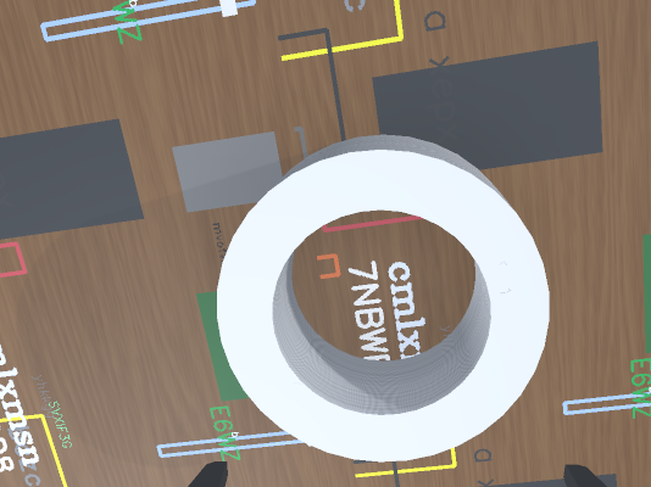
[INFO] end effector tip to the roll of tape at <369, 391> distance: 12.1cm
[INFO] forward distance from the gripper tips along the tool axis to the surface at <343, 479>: 14.1cm
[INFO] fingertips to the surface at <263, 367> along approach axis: 9.8cm
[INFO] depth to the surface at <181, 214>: 28.1cm
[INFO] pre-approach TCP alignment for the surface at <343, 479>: 1.3cm left; 10.5cm down
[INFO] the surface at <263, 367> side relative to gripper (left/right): left
